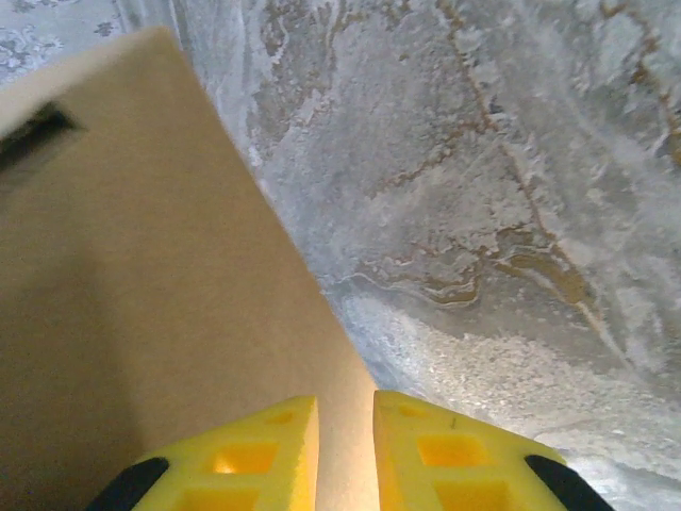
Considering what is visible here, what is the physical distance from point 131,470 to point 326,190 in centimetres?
15.6

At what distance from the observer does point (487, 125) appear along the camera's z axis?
4.36 inches

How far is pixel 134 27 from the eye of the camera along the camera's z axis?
31.4cm

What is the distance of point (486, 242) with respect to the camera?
133 millimetres

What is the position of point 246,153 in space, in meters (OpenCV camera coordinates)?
(-0.060, -0.064, 0.261)

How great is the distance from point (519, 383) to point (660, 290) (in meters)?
0.07

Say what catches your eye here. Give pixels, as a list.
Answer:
- cardboard panel (128, 298)

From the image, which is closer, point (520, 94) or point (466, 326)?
point (520, 94)

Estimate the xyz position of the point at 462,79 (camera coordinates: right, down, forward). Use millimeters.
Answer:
(32, -47, 109)

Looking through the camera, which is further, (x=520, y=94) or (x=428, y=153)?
(x=428, y=153)

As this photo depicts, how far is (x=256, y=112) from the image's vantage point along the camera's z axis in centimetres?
22.0

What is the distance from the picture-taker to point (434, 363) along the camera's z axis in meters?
0.20

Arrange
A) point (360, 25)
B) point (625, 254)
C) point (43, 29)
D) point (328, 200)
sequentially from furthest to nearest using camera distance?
1. point (43, 29)
2. point (328, 200)
3. point (360, 25)
4. point (625, 254)

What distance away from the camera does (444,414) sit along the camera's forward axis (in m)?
0.08

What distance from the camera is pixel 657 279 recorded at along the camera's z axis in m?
0.10

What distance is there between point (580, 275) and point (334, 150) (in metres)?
0.11

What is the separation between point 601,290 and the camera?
108 millimetres

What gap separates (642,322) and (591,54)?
0.216ft
